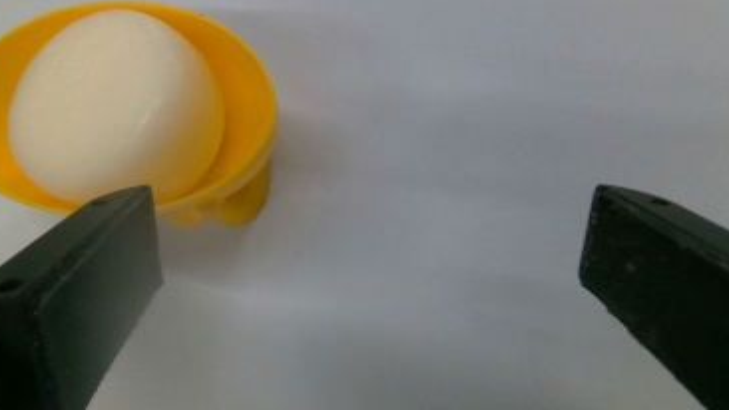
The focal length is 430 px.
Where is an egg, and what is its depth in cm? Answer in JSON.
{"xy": [116, 122], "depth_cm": 12.7}
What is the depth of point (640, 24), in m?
0.163
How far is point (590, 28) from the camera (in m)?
0.167
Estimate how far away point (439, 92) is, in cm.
17.3
